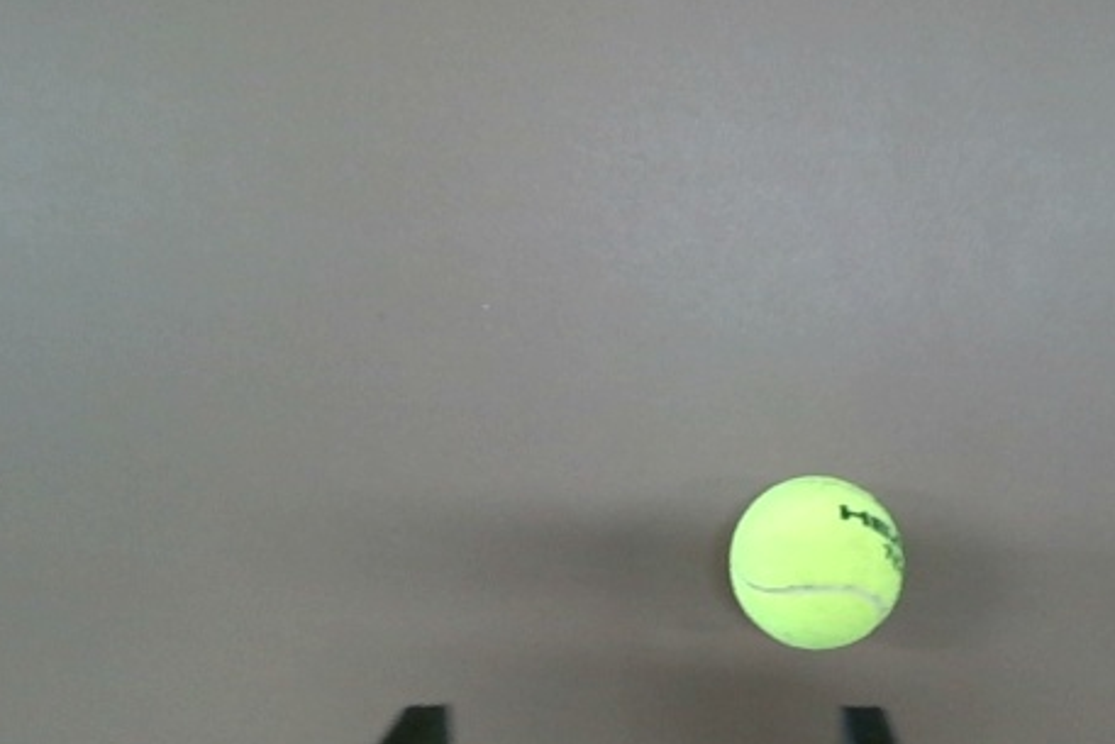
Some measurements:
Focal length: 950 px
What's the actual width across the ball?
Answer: Approx. 65 millimetres.
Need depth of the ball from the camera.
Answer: Approx. 338 millimetres.
